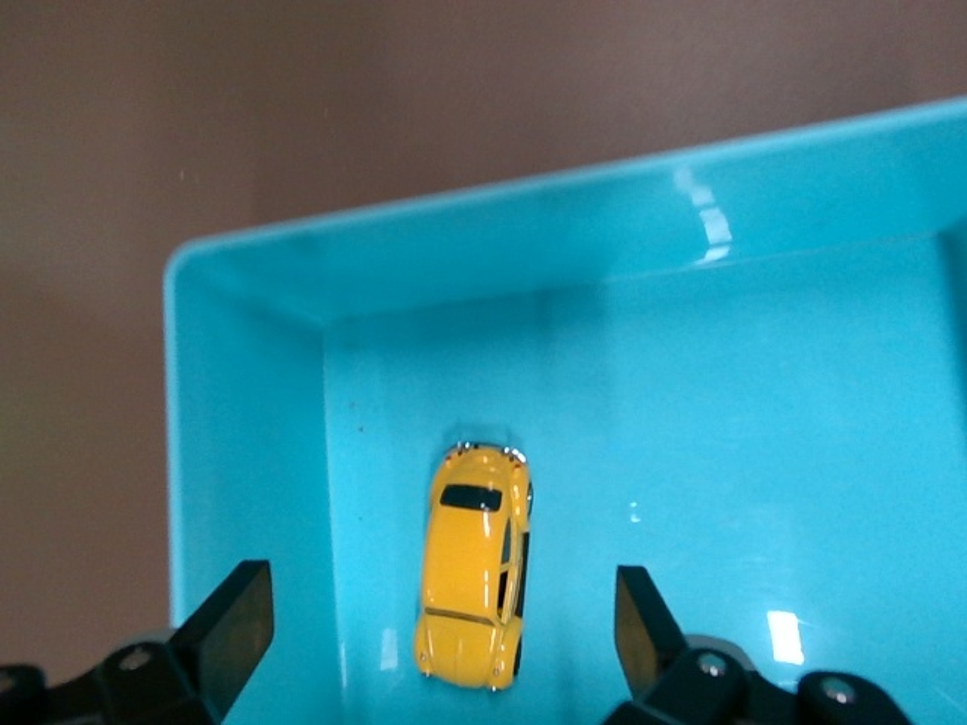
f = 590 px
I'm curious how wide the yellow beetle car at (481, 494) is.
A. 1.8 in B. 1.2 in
A.
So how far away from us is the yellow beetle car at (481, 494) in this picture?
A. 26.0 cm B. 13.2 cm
A.
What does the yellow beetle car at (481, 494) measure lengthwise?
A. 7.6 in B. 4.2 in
B.
